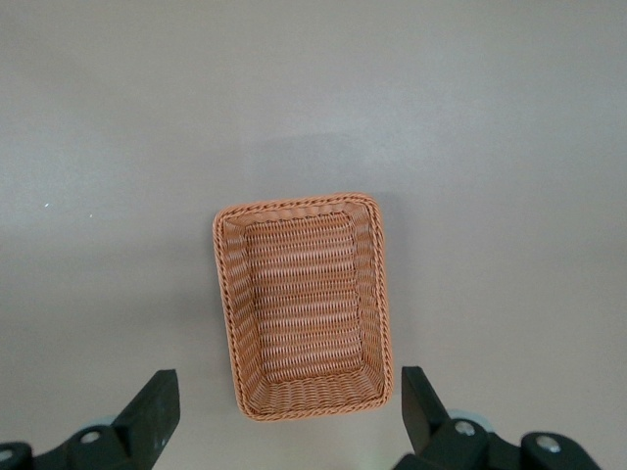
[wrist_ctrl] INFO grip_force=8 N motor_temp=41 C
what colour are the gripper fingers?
The gripper fingers are black.
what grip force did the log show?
8 N
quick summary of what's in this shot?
An empty rectangular woven basket sits on a plain grey surface, with two black gripper fingers reaching in from the bottom corners.
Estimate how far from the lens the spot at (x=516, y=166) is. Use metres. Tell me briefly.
That's 0.597 m.
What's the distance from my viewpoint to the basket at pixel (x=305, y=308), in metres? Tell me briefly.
The depth is 0.622 m.
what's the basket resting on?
The basket is resting on a smooth grey surface.
